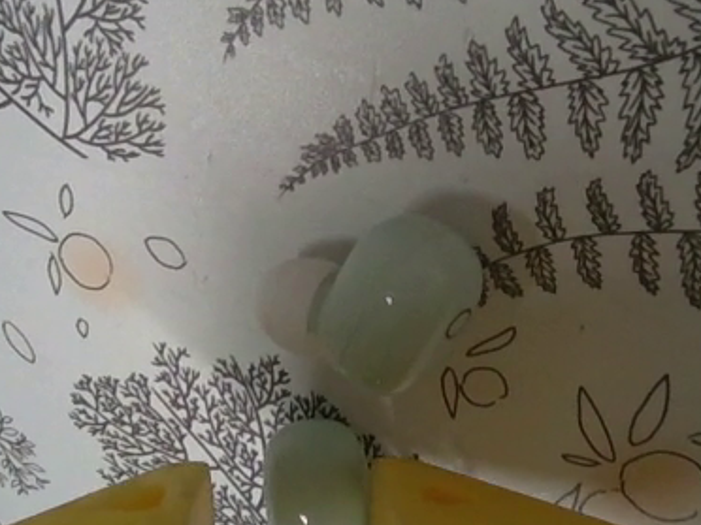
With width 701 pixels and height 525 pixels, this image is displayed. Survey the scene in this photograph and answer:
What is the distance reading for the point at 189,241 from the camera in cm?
9.8

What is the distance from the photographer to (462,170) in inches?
3.31

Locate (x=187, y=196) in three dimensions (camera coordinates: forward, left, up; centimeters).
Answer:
(9.5, 2.1, 0.9)

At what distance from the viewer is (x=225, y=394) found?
0.108m

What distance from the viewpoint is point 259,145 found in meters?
0.089

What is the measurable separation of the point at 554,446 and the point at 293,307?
0.037m

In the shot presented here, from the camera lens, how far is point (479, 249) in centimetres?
8.8

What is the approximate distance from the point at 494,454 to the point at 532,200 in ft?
0.118

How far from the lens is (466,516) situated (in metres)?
0.077

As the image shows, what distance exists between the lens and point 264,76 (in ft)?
0.279

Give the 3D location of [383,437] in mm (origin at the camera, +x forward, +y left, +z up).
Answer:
(103, -4, -24)

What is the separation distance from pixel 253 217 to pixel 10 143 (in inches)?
1.47

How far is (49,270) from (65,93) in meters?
0.028

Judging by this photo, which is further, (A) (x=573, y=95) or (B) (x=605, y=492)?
(B) (x=605, y=492)

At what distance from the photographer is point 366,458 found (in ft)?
0.346

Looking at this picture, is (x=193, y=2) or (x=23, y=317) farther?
(x=23, y=317)

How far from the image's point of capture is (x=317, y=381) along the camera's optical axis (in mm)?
103

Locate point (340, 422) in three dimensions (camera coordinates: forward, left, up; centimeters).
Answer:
(10.4, 0.2, -2.2)

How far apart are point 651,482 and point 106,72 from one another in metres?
0.085
